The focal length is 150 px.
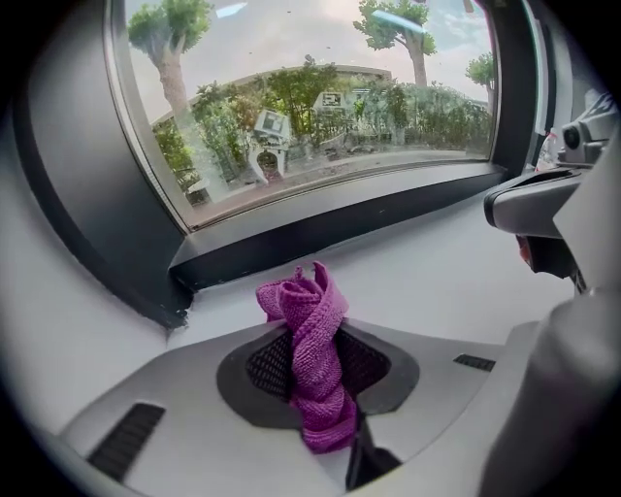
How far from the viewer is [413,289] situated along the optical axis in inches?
5.14

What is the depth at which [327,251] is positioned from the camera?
182 mm

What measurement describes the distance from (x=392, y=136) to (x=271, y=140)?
20.4 cm

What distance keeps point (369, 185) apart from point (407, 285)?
0.135 meters

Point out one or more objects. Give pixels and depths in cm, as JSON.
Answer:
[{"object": "twisted purple cloth", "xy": [315, 354], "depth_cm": 7.1}]

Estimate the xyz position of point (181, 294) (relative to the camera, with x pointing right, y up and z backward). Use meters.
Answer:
(-0.163, -0.059, -0.142)

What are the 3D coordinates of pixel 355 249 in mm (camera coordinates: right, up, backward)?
(53, -3, -177)

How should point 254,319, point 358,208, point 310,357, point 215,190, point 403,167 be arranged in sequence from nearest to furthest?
point 310,357
point 254,319
point 358,208
point 215,190
point 403,167

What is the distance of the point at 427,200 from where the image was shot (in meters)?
0.184

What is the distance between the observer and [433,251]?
155mm

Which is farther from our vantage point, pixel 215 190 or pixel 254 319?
pixel 215 190

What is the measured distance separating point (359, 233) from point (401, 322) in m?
0.115

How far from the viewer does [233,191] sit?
19.4 centimetres

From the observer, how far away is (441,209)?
205 mm

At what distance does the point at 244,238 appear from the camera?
5.69 inches

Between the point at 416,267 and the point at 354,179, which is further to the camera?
the point at 354,179

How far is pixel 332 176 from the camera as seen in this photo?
216 mm

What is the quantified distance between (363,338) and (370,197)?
14.5 cm
